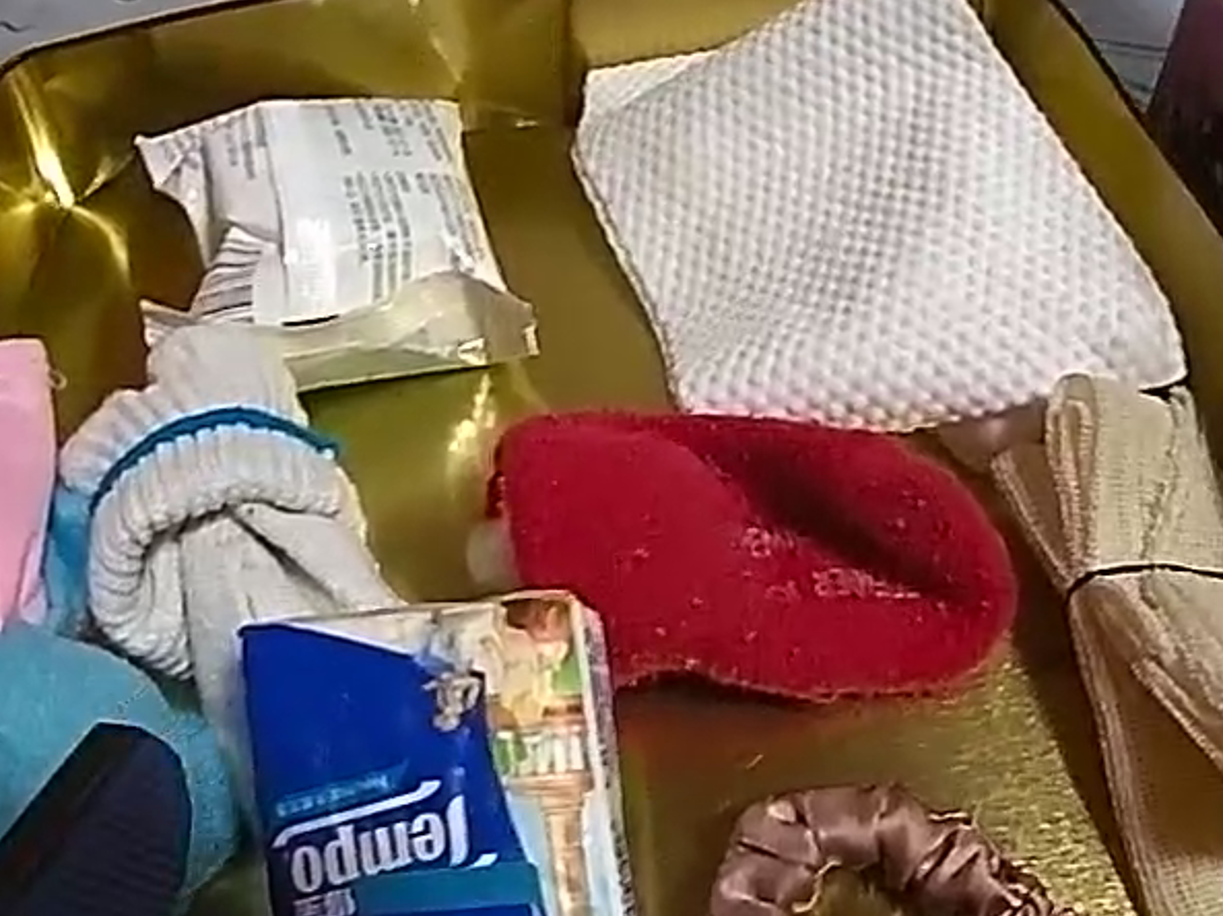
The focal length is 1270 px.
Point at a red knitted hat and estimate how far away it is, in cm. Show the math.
Pixel: (749, 553)
Edges: (512, 541), (1014, 575)
Size in the image = sqrt((1014 - 512)^2 + (575 - 541)^2) = 503 px
True size: about 8.9 cm
Distance from the camera = focal length * true size / size in the image = 1270 * 8.9 / 503 = 22.5 cm
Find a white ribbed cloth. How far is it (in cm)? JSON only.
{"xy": [223, 525], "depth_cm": 21.2}
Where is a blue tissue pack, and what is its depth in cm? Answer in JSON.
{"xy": [430, 747], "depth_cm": 17.3}
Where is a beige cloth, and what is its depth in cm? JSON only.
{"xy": [1116, 498], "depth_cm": 22.6}
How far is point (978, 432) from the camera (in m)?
0.245
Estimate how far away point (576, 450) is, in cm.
21.8
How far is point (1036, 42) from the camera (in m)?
0.315
